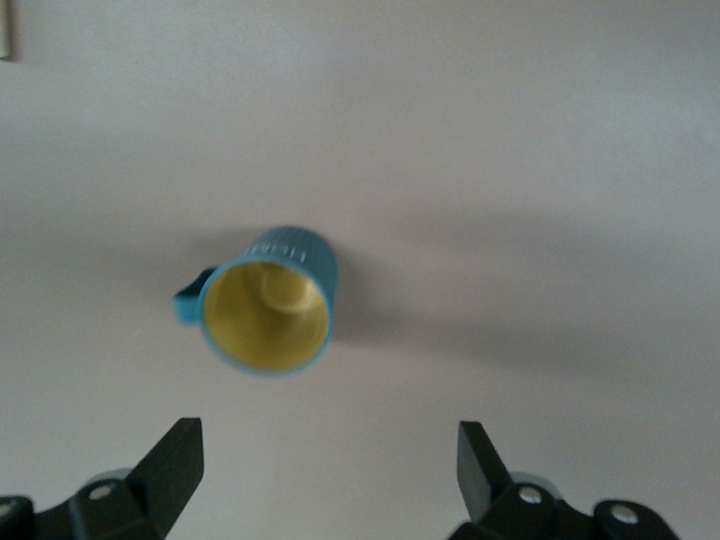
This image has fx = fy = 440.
Aligning the TCP with the cup at (x=261, y=306) requires a shift to the left.
Along where the gripper points, the separation between its tips and the cup at (x=261, y=306) is 200 mm.
